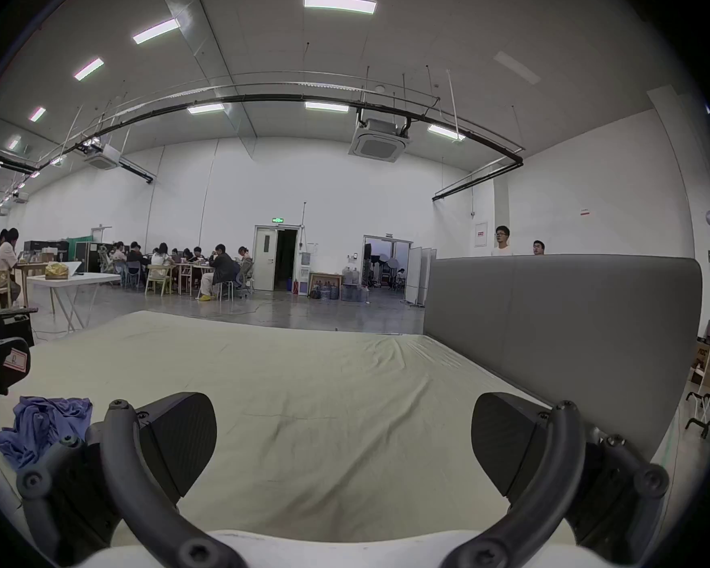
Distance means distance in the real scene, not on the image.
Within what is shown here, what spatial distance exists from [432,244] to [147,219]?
34.727 feet

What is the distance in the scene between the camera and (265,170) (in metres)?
6.70

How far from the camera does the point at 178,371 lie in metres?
0.56

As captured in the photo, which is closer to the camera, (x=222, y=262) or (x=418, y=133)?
(x=222, y=262)

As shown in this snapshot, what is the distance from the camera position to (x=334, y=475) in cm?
32.0

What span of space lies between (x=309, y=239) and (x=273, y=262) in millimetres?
1410

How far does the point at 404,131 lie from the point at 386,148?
50.6cm

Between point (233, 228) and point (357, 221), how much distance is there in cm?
411.1

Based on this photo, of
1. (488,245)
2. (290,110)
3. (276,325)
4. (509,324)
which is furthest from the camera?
(488,245)

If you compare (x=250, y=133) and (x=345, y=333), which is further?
(x=250, y=133)

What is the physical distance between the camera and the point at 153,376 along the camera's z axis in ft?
1.58

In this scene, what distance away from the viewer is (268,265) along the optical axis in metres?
7.15

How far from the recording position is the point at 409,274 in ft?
24.88

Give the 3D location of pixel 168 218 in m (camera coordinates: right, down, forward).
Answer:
(-6.496, -2.365, 6.058)

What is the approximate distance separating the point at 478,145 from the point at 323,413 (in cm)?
852.0

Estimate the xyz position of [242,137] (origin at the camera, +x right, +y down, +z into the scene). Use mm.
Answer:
(-3270, -4402, 5402)

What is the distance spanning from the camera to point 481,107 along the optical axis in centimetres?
405.5

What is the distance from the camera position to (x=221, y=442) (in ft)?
1.12

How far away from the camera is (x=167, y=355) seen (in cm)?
64.3

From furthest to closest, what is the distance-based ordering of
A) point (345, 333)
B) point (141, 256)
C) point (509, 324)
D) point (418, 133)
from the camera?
point (418, 133) > point (141, 256) > point (345, 333) > point (509, 324)

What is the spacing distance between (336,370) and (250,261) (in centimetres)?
516.9

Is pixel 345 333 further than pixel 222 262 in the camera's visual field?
No

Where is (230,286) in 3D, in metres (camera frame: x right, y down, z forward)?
(-2.925, 0.047, 4.861)
